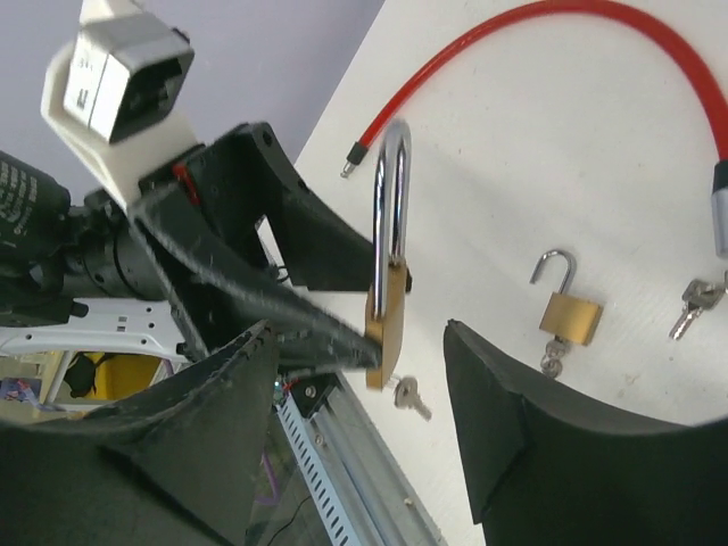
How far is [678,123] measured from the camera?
312mm

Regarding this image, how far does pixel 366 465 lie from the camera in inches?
17.76

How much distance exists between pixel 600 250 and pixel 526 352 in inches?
3.80

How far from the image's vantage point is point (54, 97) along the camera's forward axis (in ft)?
0.552

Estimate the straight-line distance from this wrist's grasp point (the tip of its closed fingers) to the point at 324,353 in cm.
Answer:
6.6

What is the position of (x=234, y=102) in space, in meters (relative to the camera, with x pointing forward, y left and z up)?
(0.677, 0.201, 0.266)

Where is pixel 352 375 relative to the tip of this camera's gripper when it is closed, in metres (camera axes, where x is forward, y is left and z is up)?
(0.347, 0.014, -0.094)

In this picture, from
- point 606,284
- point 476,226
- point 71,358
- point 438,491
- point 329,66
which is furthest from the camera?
point 71,358

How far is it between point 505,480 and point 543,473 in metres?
0.020

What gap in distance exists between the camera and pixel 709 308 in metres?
0.274

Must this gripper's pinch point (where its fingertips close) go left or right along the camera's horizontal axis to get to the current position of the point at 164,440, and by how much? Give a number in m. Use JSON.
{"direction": "left", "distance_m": 0.028}

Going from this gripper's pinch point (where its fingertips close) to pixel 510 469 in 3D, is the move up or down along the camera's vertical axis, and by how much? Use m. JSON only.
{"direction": "down", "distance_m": 0.019}

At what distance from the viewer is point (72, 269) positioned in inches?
9.50

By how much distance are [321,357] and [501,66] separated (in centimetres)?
37.3

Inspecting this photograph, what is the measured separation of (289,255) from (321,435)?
1.034ft

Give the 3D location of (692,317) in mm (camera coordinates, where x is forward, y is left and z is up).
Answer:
(280, -209, -27)

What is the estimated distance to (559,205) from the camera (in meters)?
0.364

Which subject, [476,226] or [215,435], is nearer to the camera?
[215,435]

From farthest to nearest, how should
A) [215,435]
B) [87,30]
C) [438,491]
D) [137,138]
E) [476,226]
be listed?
[476,226], [438,491], [137,138], [87,30], [215,435]

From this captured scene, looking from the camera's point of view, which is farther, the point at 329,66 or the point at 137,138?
the point at 329,66

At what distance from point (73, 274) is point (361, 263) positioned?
0.525ft

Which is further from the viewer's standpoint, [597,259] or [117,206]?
[597,259]

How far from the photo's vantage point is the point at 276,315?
0.662 feet

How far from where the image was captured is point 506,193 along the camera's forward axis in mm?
403

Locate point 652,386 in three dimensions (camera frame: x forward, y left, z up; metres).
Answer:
(0.288, -0.189, -0.072)

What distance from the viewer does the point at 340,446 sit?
19.10 inches

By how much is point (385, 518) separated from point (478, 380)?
1.236 ft
